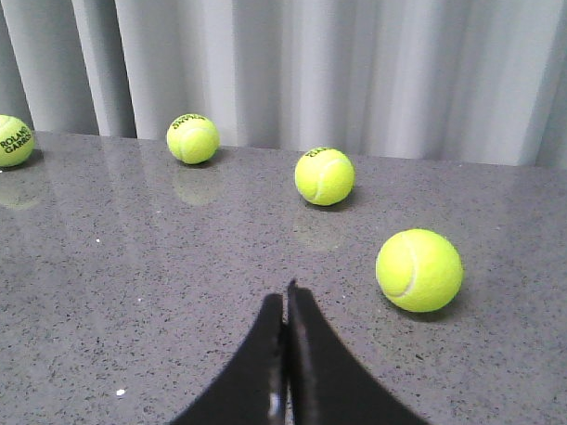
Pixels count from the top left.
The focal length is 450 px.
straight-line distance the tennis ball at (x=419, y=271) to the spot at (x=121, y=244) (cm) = 29.2
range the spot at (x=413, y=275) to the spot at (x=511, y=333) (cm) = 9.1
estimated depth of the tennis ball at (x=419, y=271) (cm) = 34.3
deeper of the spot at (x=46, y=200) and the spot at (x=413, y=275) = spot at (x=46, y=200)
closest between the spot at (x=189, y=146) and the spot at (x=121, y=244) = spot at (x=121, y=244)
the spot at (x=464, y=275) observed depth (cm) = 41.6
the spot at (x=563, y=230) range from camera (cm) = 48.1
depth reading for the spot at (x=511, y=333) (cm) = 35.5
